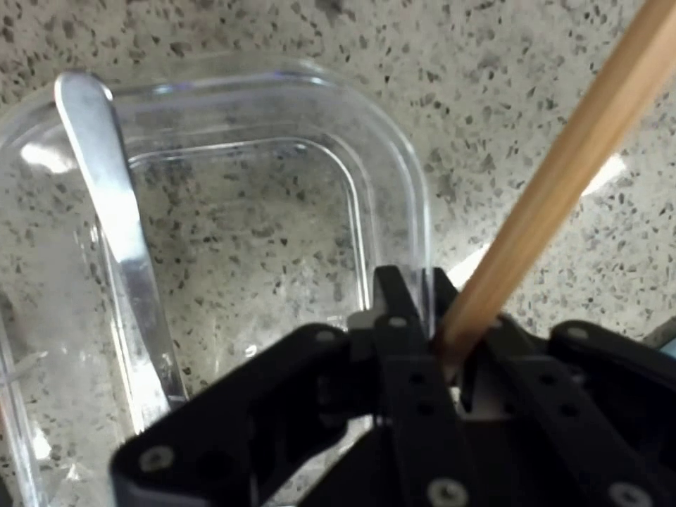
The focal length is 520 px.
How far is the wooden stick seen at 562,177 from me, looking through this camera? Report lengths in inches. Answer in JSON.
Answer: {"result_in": 3.9}
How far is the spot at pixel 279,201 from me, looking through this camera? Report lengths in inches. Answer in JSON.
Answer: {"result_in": 7.8}
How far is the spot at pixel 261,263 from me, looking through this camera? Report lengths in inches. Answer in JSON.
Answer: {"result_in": 8.0}
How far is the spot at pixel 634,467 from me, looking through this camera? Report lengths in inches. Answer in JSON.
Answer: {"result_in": 3.0}
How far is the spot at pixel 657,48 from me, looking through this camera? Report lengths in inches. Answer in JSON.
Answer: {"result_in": 3.3}
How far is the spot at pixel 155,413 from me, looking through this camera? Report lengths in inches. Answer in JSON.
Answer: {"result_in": 8.3}
